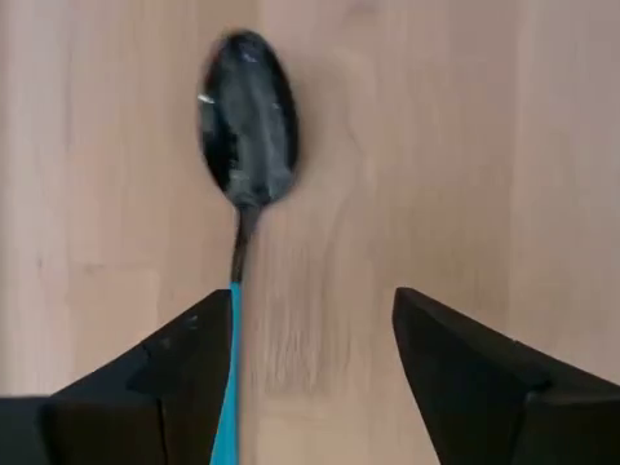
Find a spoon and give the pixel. (248, 123)
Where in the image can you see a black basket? No black basket visible.
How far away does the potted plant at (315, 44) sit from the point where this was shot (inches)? Potted plant not found.
